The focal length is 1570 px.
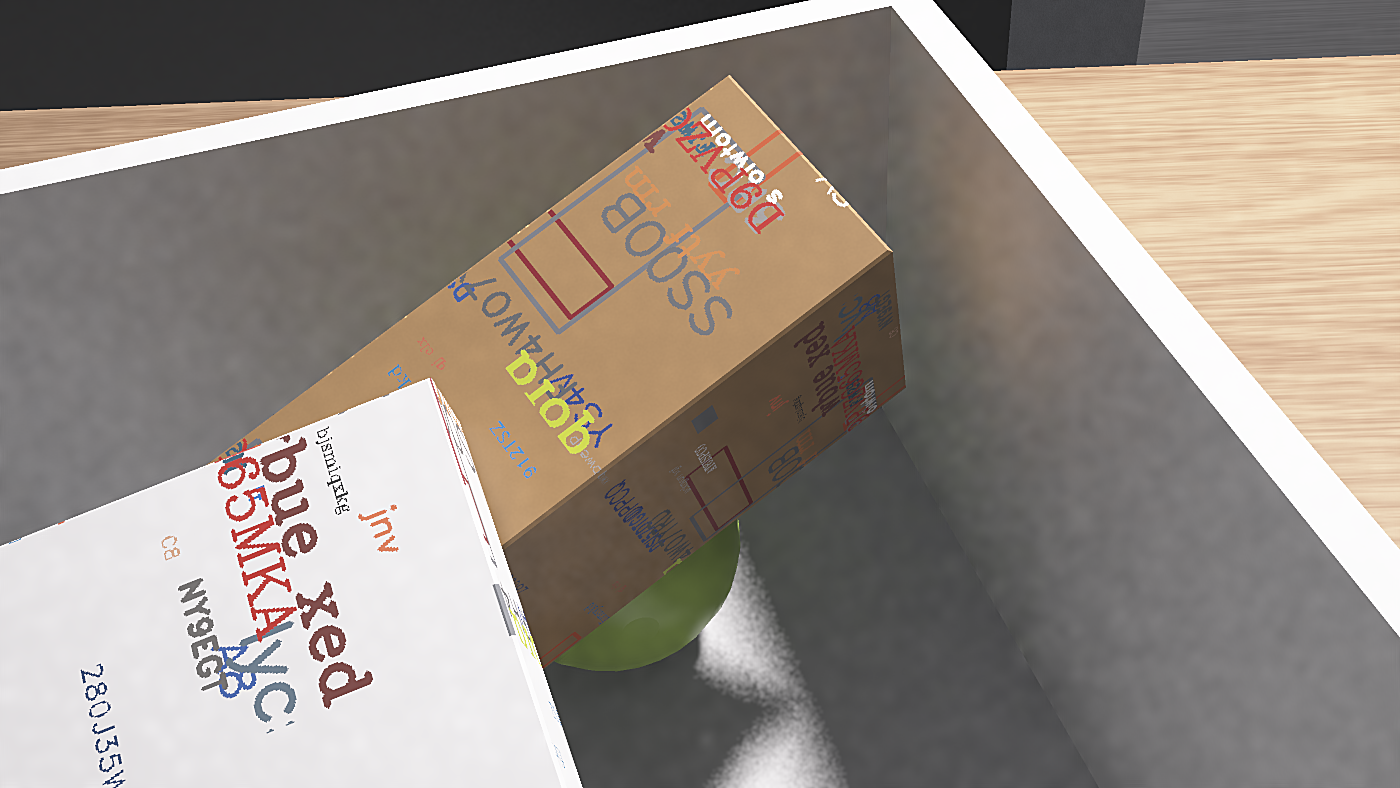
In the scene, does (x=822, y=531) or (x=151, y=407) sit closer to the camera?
(x=151, y=407)

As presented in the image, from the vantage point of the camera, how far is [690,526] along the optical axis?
0.422 m

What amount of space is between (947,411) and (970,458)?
1.9 cm

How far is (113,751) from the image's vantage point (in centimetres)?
31.3

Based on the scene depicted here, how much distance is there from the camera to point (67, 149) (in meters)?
0.755

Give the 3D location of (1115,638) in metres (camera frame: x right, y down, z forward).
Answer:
(0.112, 0.066, 0.422)

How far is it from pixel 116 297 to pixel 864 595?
0.252 m

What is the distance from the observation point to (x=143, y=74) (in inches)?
83.12

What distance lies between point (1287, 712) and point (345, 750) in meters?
0.199

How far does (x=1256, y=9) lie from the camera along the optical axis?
1035 millimetres

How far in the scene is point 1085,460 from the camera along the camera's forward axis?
413mm

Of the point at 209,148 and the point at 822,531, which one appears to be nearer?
the point at 209,148

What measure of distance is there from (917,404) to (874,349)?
0.460 feet

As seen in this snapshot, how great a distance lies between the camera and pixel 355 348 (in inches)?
19.53

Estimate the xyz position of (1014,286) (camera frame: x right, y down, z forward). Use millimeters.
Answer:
(86, -30, 431)

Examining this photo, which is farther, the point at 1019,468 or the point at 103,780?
the point at 1019,468

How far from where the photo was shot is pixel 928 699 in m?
0.488
